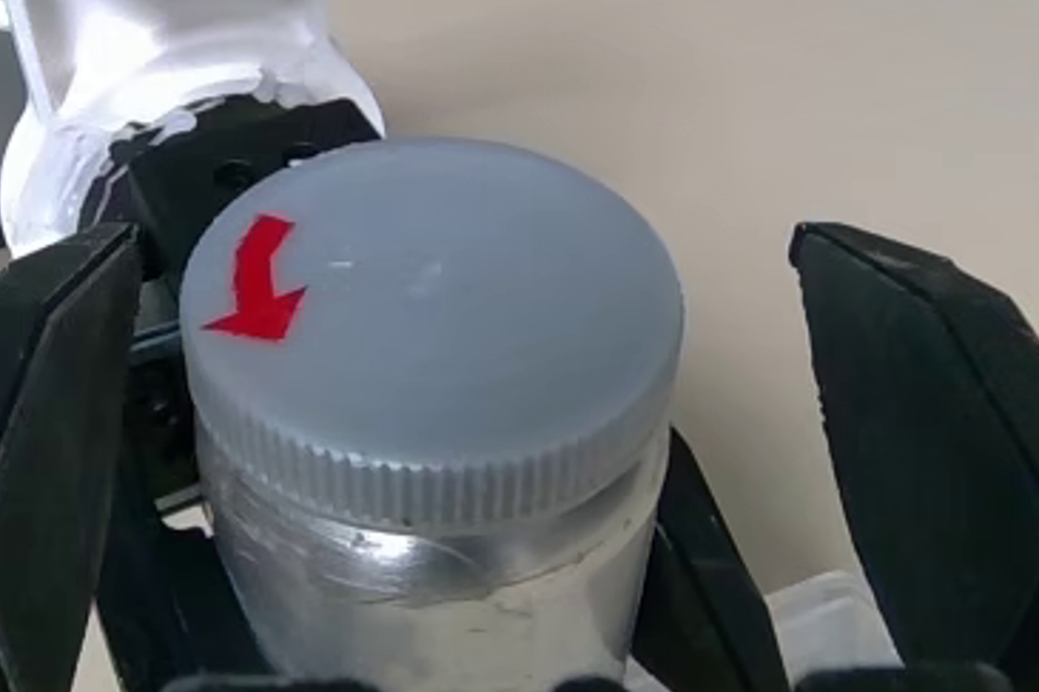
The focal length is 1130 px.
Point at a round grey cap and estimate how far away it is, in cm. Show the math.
Position in the image: (431, 326)
Edges: (183, 336), (681, 336)
Size in the image = 681 − 183 = 498 px
Actual size ≈ 4.7 cm
Distance from the camera = focal length × actual size ÷ size in the image = 1130 × 4.7 ÷ 498 = 10.7 cm
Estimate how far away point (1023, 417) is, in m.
0.09
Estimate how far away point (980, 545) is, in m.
0.09
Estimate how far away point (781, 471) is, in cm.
25.7
